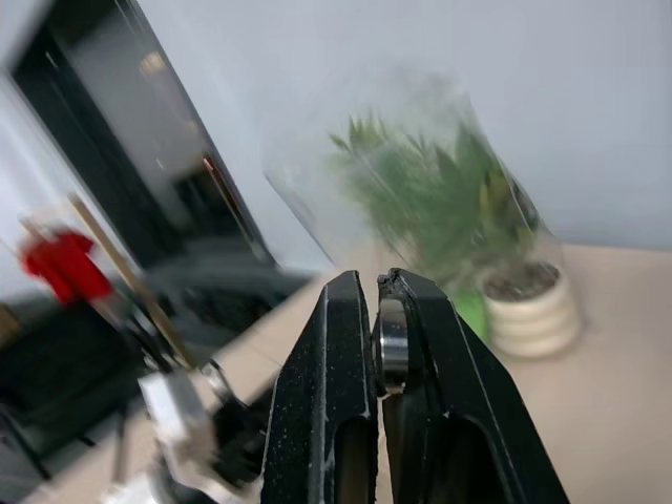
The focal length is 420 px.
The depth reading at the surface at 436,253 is 37.9 cm.
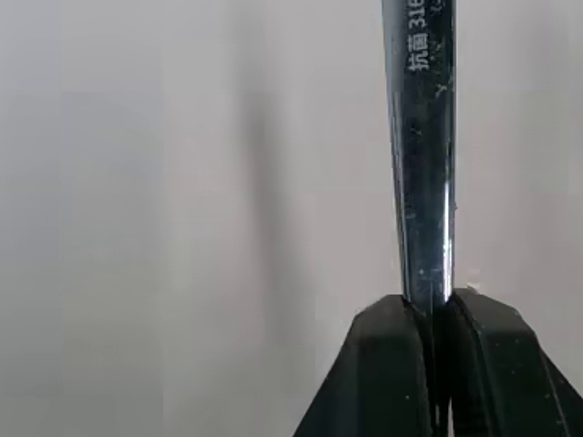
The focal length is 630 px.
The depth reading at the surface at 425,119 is 8.7 cm.
